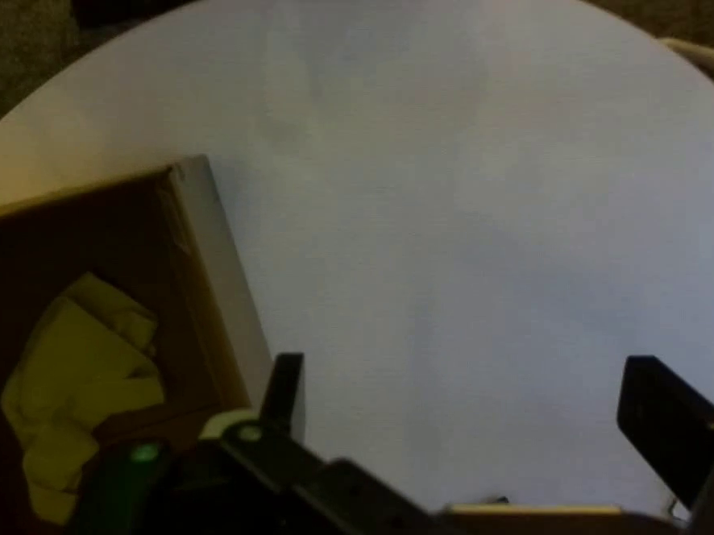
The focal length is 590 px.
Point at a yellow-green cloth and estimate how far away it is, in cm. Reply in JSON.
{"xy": [83, 377], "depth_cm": 68.7}
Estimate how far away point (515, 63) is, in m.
0.674
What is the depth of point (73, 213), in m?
0.649
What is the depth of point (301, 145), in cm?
67.1
